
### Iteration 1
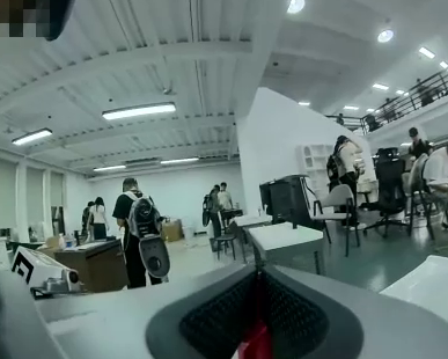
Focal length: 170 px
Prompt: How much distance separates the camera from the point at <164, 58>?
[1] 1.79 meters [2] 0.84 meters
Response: 1

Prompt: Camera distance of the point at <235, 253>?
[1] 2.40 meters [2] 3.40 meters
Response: 2

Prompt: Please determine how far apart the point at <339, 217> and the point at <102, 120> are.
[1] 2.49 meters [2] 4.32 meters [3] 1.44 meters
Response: 2


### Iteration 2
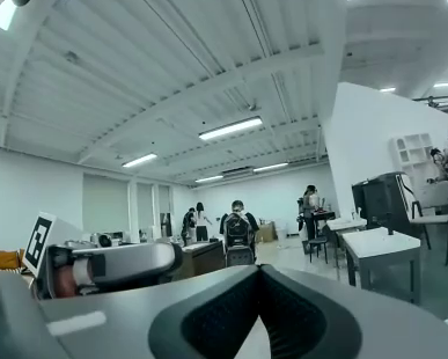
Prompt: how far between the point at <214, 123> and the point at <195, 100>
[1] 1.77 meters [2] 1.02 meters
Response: 2


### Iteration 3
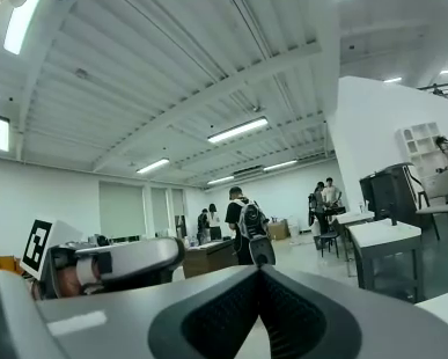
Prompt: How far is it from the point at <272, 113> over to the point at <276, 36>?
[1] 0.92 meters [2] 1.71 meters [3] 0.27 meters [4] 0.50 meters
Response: 2

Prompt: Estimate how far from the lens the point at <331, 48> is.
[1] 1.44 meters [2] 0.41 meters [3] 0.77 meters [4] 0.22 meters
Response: 1

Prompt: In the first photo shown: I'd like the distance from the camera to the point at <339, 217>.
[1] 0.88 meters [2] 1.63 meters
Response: 2


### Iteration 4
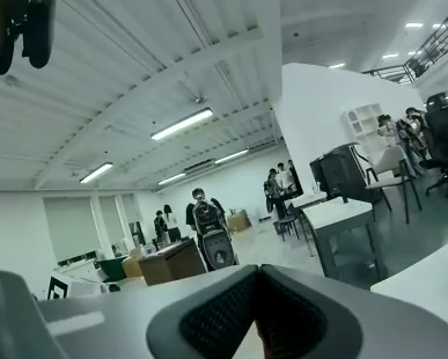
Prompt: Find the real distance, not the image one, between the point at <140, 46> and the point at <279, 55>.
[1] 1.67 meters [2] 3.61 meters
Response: 1

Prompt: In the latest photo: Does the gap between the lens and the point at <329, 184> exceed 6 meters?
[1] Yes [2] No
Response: 2

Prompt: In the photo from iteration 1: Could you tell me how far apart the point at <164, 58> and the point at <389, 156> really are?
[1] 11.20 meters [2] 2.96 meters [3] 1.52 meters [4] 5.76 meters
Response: 2

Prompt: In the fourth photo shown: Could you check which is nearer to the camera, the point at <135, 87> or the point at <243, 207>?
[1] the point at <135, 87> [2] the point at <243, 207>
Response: 1

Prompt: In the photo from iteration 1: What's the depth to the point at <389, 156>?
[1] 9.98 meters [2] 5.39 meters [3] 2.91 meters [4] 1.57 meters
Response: 4

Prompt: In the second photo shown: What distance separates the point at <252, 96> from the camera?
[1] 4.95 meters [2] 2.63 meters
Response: 2

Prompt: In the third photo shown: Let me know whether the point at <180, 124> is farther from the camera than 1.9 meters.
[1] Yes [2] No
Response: 1

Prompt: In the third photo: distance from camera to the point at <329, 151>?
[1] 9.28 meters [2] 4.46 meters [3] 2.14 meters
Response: 2

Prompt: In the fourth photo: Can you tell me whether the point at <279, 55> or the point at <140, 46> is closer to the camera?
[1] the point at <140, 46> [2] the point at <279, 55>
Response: 1

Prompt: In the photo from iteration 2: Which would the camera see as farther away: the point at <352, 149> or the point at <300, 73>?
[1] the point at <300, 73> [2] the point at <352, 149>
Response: 2

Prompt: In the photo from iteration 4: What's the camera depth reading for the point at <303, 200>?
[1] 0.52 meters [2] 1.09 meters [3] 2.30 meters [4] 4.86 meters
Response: 3

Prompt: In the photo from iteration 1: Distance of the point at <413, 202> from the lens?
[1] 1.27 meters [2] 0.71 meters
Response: 1

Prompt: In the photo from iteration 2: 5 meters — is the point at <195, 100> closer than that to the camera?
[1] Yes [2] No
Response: 1

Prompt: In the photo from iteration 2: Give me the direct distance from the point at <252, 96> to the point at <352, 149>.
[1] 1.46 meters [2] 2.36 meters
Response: 2

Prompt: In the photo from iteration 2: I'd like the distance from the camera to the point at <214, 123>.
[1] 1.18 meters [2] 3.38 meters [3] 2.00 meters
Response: 2

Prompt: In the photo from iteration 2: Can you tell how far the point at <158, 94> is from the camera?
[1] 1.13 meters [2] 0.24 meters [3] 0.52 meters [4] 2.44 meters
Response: 4

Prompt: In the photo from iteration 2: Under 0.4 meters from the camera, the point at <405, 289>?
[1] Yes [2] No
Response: 2

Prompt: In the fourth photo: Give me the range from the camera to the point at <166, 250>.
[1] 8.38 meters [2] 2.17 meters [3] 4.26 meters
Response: 2

